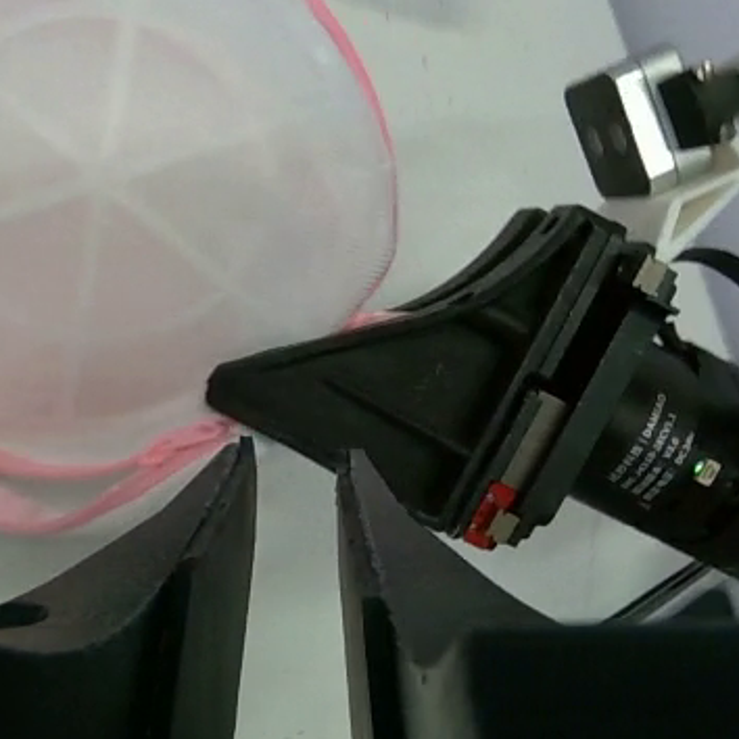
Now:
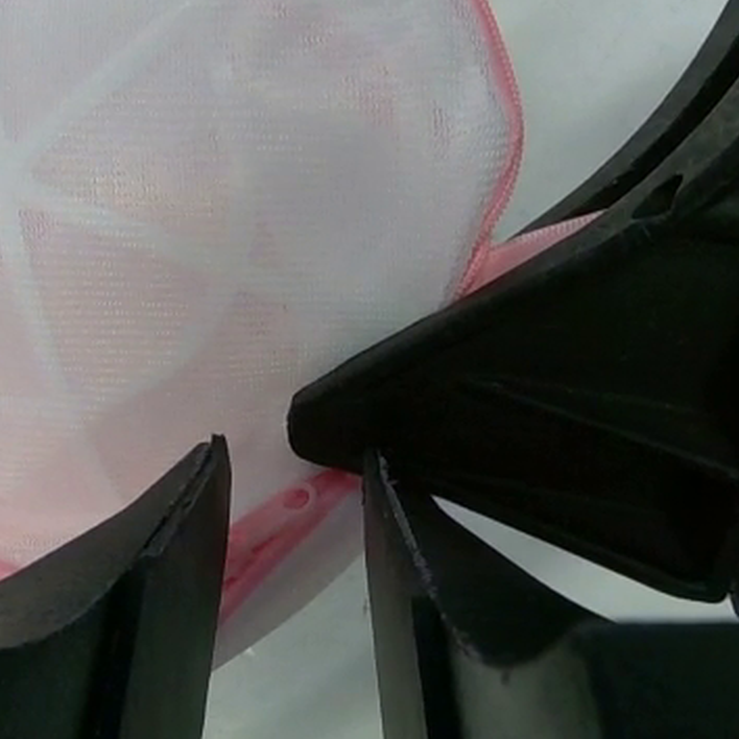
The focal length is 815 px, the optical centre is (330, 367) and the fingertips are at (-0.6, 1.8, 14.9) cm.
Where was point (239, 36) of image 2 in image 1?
[283, 155]
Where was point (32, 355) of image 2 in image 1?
[80, 302]
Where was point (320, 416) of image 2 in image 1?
[232, 382]
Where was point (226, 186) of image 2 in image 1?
[243, 237]
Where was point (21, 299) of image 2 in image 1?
[90, 265]
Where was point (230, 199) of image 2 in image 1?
[242, 245]
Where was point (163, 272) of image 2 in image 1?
[187, 274]
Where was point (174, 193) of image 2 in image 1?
[212, 230]
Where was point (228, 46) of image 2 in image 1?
[278, 158]
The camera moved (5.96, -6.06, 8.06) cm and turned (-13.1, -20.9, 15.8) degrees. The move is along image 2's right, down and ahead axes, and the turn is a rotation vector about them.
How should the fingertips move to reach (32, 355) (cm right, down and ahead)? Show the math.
Match in image 1: (80, 302)
Lens distortion: small
Corrected for the turn = (80, 302) rotated by (13.1, 20.9, -15.8) degrees = (345, 146)
Disparity in x = 345 - 32 = 313 px
Pixels from centre = 345 - 330 = 15 px
Depth = (focal length · move right - pixels from centre · move ahead) / disparity = (815 · 5.96 - 15 · 8.06) / 313 = (4857.4 - 120.9) / 313 = 4736.5 / 313 = 15.1 cm
Right of the camera = (x - centre x) · depth / focal length = (32 - 330) · 15.1 / 815 = -5.5 cm
Down from the camera = (y - centre y) · depth / focal length = (355 - 367) · 15.1 / 815 = -0.2 cm
From the fingertips = (right, down, depth) - fingertips = (-5.5, -0.2, 15.1) - (-0.6, 1.8, 14.9) = (-4.9, -2.0, 0.2) cm
Would closing now pinch that exact spot? no
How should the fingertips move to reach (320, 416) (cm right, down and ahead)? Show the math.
Match in image 1: (232, 382)
Lens distortion: small
Corrected for the turn = (232, 382) rotated by (13.1, 20.9, -15.8) degrees = (514, 177)
Disparity in y = 177 - 416 = -239 px
Pixels from centre = 177 - 367 = -190 px
Depth = (focal length · move down - pixels from centre · move ahead) / disparity = (815 · (-6.06) - (-190) · 8.06) / (-239) = (-4938.9 - (-1531.4)) / (-239) = -3407.5 / (-239) = 14.3 cm
Right of the camera = (x - centre x) · depth / focal length = (320 - 330) · 14.3 / 815 = -0.2 cm
Down from the camera = (y - centre y) · depth / focal length = (416 - 367) · 14.3 / 815 = 0.9 cm
From the fingertips = (right, down, depth) - fingertips = (-0.2, 0.9, 14.3) - (-0.6, 1.8, 14.9) = (0.4, -0.9, -0.6) cm
Would closing now pinch that exact spot? maybe
